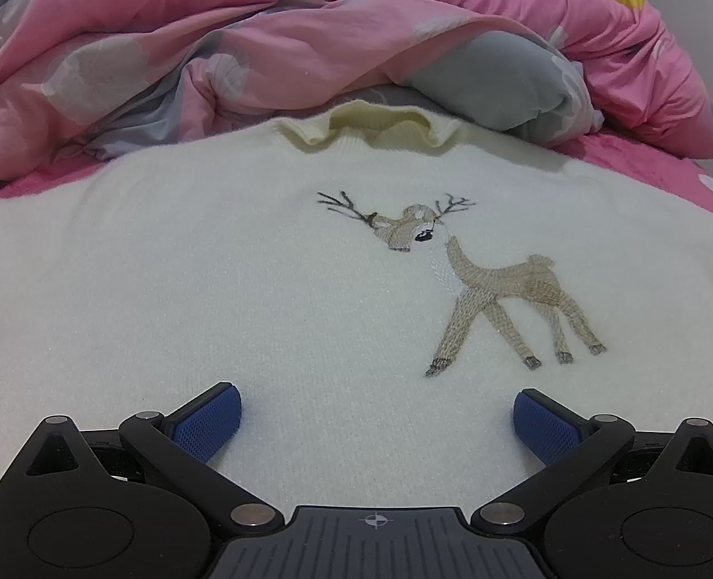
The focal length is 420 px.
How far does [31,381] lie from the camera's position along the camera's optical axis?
13.6 centimetres

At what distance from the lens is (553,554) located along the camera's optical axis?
48 millimetres

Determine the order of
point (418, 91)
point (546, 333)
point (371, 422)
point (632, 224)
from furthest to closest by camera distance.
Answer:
1. point (418, 91)
2. point (632, 224)
3. point (546, 333)
4. point (371, 422)

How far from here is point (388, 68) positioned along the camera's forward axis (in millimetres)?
348

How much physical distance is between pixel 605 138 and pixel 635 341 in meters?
0.49

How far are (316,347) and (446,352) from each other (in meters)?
0.05

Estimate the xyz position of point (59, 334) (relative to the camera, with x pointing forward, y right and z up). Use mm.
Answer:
(160, -137, -20)

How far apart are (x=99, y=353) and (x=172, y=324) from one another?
0.04 metres

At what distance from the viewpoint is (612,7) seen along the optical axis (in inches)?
17.85

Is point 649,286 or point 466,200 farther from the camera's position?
point 466,200

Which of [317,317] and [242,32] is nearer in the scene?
[317,317]

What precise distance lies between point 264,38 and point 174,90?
0.10 metres

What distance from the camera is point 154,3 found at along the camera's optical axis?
29.6 cm

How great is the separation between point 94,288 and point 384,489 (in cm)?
17.1

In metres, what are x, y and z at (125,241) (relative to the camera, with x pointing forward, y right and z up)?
(0.225, -0.138, 0.029)

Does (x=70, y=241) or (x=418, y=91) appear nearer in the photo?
(x=70, y=241)

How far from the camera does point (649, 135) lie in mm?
548

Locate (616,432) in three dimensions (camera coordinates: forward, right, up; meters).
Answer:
(0.081, 0.060, -0.033)

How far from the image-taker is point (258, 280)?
20.2 cm

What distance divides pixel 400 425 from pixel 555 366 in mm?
74

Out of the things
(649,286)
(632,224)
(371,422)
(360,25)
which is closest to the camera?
(371,422)

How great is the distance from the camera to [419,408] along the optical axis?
14.5 centimetres

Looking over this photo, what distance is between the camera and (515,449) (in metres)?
0.13
